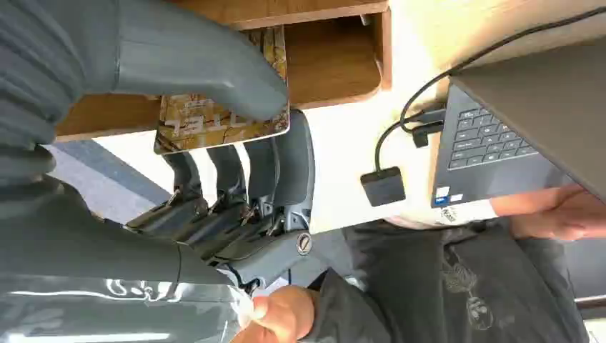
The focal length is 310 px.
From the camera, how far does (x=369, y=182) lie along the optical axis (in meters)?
0.413

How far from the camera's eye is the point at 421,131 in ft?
1.130

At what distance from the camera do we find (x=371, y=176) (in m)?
0.416

